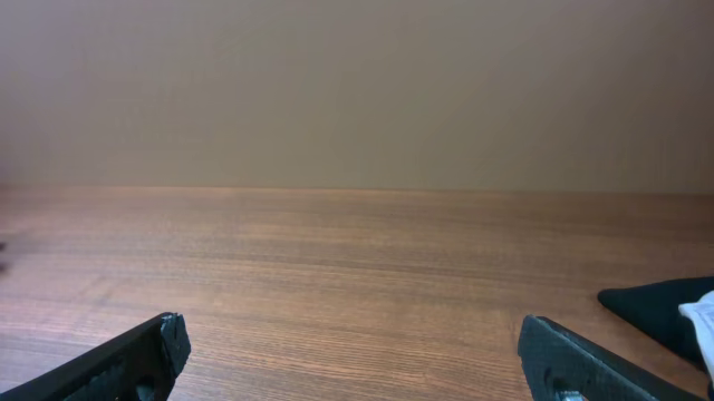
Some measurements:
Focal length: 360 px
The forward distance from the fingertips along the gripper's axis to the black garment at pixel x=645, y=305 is 186 millimeters.
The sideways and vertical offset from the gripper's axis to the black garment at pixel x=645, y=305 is 263 millimeters to the right and 152 millimeters down.
